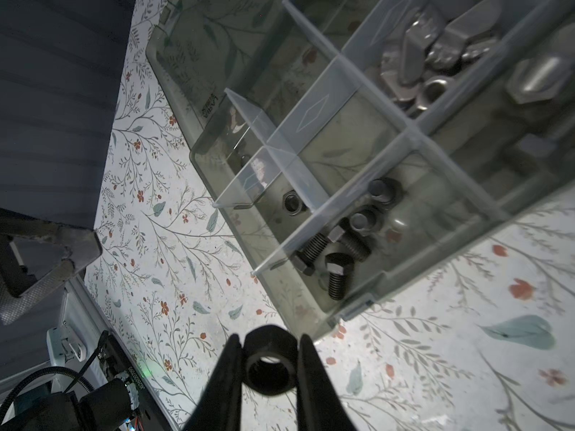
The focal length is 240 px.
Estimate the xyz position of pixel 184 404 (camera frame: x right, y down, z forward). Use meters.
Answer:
(-0.144, 0.246, 0.330)

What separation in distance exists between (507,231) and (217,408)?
0.634 feet

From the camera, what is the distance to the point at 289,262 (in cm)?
24.0

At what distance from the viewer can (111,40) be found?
40.7 centimetres

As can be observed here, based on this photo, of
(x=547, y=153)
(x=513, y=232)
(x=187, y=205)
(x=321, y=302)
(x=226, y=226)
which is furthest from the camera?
(x=187, y=205)

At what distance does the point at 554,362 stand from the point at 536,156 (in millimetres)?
118

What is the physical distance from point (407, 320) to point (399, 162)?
0.114 metres

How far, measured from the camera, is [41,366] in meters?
0.563

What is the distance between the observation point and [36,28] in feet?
1.081

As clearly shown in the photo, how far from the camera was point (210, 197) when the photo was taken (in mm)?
292

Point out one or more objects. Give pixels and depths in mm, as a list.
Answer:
- held nut (269,383): 90 mm

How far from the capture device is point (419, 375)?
19.4 cm

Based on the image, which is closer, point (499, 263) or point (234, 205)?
point (499, 263)

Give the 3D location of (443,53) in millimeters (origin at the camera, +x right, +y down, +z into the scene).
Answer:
(93, -92, 151)

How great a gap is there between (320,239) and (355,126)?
0.094 meters

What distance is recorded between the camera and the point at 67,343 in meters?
0.475

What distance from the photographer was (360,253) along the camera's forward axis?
19.4 centimetres

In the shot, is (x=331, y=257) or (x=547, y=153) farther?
(x=331, y=257)
